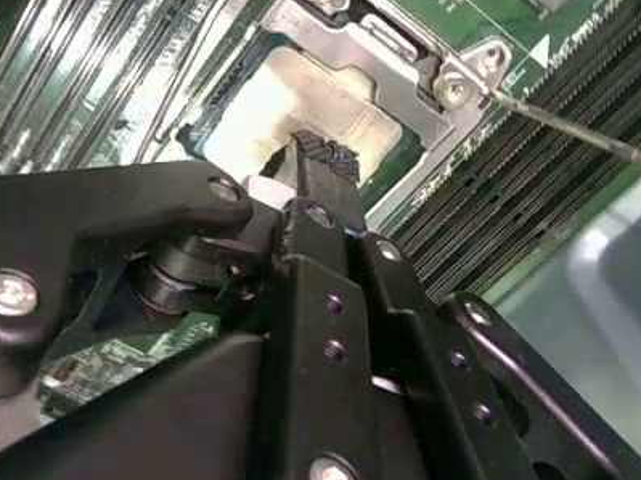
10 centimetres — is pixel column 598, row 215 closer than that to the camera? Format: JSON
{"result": false}
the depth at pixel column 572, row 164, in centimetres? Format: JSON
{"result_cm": 18.9}
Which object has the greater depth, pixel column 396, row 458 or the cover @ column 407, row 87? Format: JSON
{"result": "cover @ column 407, row 87"}
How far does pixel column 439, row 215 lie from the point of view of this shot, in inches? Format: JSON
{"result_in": 7.7}
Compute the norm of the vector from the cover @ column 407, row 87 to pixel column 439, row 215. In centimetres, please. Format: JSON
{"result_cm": 4.7}
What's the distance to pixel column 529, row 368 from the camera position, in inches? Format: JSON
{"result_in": 4.4}
